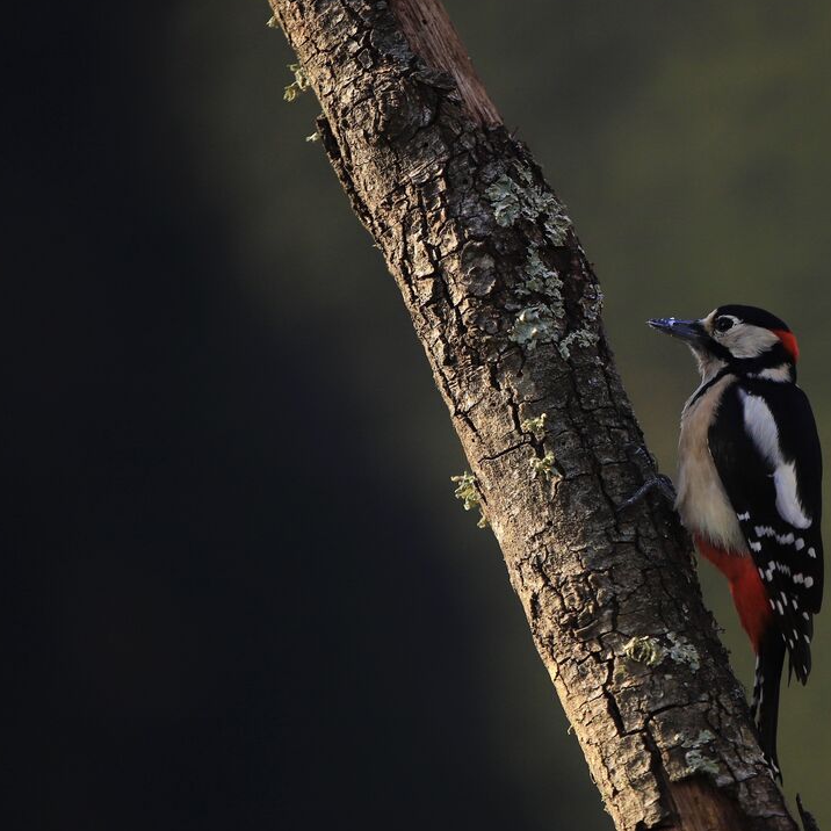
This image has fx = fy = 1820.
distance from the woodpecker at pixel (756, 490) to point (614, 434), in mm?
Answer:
144
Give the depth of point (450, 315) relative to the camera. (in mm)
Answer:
656
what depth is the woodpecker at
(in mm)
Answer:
778
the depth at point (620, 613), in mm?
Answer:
630
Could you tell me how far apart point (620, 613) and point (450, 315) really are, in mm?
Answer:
123
